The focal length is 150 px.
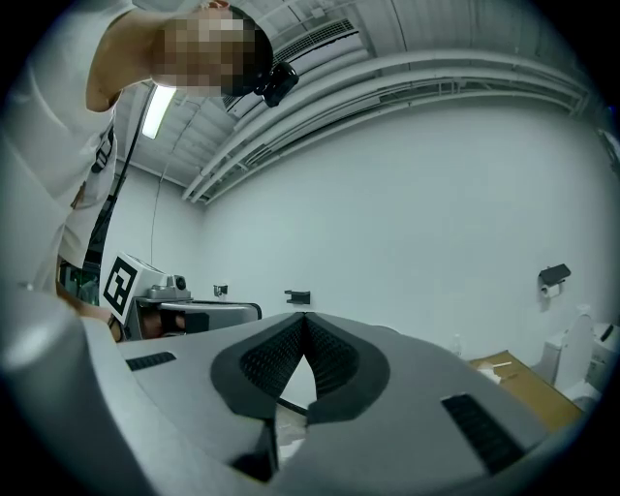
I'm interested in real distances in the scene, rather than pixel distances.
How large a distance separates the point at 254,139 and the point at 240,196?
76.6cm

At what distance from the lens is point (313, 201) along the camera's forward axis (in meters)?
1.169

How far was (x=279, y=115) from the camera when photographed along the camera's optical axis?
1084mm

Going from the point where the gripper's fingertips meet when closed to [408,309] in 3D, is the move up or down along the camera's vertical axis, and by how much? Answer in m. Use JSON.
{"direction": "down", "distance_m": 0.311}

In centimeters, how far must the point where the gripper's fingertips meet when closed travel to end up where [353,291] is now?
85.2

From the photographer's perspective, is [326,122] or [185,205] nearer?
[326,122]

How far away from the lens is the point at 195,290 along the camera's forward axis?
6.566 feet

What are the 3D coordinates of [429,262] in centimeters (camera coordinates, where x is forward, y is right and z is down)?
(67.0, 67.5, 10.0)

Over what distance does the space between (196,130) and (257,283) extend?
195.9 cm

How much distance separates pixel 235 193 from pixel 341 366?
2.235m

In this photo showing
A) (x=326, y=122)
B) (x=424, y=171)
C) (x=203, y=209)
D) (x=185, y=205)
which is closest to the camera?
(x=424, y=171)

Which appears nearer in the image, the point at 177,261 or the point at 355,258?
the point at 355,258

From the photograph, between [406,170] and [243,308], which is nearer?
[243,308]

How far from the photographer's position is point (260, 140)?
1238mm

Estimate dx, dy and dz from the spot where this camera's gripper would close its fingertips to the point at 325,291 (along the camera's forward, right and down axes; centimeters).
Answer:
(85.5, 13.2, 26.7)

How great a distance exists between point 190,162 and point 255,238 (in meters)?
1.723

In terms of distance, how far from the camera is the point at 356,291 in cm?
86.0

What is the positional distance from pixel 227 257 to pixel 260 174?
43.19 inches

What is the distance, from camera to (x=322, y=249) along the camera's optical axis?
1.041 meters

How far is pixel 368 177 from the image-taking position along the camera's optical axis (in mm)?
962

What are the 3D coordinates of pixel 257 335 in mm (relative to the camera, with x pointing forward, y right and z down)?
(66, -26, 47)

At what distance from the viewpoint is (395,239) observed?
79.6cm

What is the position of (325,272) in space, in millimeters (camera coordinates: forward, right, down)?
(989, 127, 197)

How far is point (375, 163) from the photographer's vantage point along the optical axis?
3.123 ft

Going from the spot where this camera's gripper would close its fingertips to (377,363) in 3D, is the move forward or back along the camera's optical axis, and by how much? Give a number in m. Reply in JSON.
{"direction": "back", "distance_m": 0.062}

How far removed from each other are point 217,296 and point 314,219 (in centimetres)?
142.4

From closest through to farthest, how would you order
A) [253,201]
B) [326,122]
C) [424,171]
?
[424,171] → [326,122] → [253,201]
